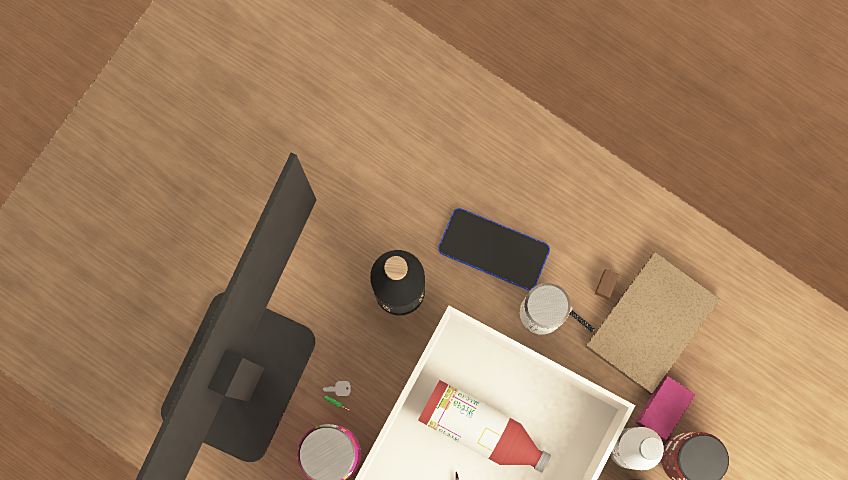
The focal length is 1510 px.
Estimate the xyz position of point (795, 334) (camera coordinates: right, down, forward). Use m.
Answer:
(0.559, 0.142, 2.268)

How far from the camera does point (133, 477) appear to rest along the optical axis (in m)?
2.841

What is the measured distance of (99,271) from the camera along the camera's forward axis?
2282 millimetres

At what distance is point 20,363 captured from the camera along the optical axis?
2264 millimetres

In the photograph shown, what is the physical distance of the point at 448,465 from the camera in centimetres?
224.0

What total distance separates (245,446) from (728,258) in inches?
30.68

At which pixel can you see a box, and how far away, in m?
[652, 323], 2.244 m

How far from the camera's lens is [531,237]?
228.1 centimetres

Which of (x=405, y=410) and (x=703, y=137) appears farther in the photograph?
(x=703, y=137)

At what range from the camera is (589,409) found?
2.250m

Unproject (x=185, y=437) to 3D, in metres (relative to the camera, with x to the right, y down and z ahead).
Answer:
(-0.315, 0.261, 1.991)

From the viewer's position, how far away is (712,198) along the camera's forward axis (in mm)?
2911

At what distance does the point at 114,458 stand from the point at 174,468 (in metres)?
0.874

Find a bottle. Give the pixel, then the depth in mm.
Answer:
(638,449), 2042 mm

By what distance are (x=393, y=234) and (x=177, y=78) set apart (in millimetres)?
412

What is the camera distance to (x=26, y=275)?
2281mm

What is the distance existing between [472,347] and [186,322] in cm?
43.2

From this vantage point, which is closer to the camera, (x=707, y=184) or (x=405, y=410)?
(x=405, y=410)
